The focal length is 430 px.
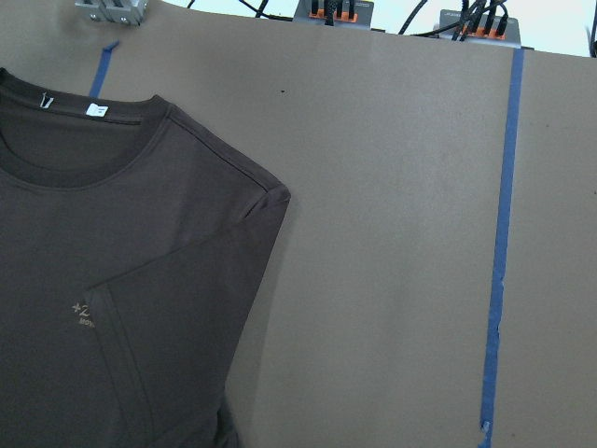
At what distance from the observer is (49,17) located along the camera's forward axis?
454mm

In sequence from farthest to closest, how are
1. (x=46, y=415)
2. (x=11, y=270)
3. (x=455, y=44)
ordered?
(x=455, y=44) → (x=11, y=270) → (x=46, y=415)

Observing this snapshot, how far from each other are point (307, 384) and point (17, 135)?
1.188 feet

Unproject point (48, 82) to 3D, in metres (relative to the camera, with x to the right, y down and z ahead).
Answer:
(-0.254, -0.141, 0.434)

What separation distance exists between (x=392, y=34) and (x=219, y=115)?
0.615ft

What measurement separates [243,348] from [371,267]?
0.418 feet

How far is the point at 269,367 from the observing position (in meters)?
0.354

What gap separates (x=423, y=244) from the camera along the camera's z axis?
372 mm

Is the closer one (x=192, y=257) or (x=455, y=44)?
(x=192, y=257)

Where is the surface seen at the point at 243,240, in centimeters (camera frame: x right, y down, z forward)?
(-4.9, 1.6, 38.1)

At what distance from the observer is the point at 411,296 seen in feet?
1.186

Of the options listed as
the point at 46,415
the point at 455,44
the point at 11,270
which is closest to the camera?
the point at 46,415

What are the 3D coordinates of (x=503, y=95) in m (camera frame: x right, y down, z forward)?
(0.190, -0.118, 0.402)

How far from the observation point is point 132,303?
1.224 feet

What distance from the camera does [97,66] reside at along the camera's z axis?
0.435 metres

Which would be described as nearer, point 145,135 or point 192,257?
point 192,257

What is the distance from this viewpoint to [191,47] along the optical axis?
43.4 cm

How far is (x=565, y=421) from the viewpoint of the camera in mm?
331

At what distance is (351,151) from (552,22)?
0.325 meters

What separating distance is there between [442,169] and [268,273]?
182 millimetres

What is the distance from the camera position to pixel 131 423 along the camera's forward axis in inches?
13.72

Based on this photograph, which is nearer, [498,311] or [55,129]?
[498,311]

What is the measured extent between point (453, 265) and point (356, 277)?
8.3cm
